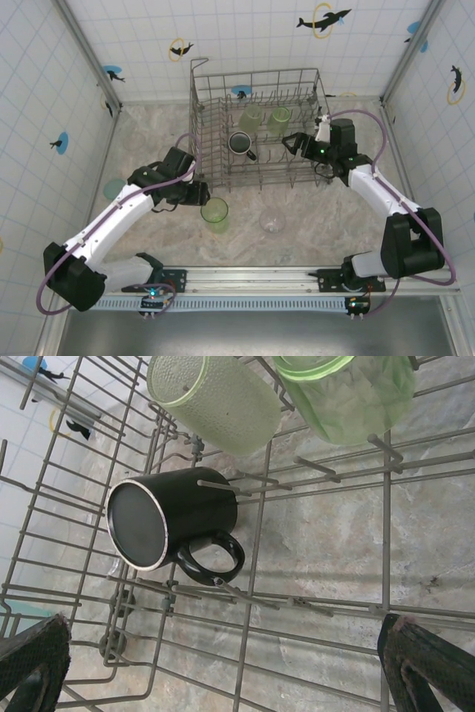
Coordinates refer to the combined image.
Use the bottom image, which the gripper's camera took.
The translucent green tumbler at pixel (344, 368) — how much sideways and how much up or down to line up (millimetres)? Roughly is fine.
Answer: right by 70, up by 69
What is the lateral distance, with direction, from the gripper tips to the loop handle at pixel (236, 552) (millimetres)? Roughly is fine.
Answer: right by 14
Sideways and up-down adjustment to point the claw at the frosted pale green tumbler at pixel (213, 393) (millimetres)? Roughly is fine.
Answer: left by 7, up by 50
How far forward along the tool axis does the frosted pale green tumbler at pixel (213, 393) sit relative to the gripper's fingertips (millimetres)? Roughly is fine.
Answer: 190
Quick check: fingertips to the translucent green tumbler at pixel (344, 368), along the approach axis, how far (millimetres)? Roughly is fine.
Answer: 132
